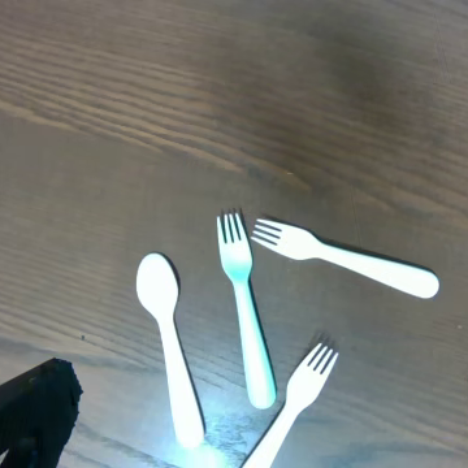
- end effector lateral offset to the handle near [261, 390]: left 0.6 centimeters
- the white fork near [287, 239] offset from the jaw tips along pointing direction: 25.0 centimeters
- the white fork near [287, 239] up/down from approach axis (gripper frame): down 9.0 centimeters
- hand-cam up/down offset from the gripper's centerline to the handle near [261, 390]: down 19.2 centimeters
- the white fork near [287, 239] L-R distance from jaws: right 1.5 centimeters
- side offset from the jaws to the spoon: left 9.4 centimeters
